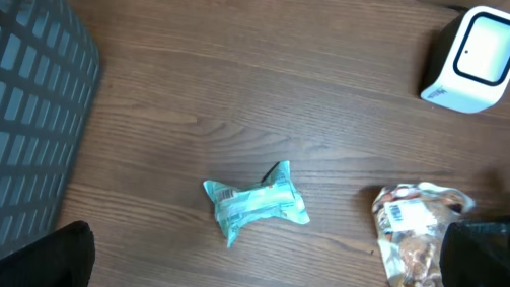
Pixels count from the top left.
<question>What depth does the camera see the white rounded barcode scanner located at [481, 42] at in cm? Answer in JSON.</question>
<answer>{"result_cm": 42.2}</answer>
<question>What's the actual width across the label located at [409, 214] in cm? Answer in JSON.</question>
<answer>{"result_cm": 3.7}</answer>
